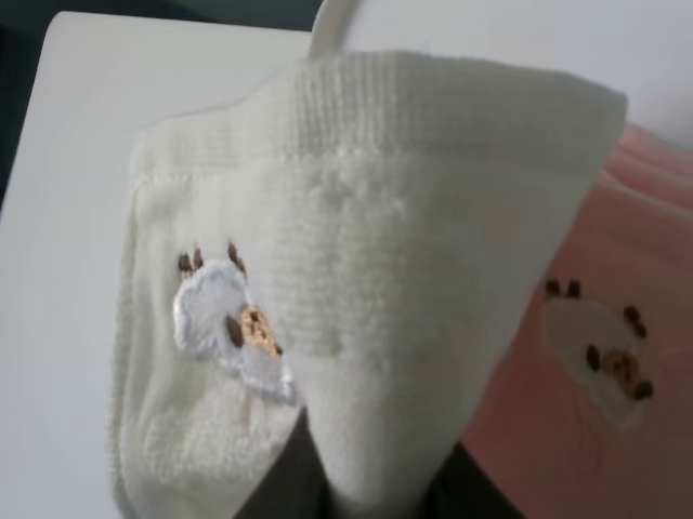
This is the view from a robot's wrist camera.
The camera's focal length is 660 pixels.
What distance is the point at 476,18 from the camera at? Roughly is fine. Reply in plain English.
It's about 11 inches away.
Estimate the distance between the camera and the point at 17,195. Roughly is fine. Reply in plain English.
22 inches, roughly.
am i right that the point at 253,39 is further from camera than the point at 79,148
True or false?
False.
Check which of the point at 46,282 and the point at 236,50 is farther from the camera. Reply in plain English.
That would be the point at 46,282.
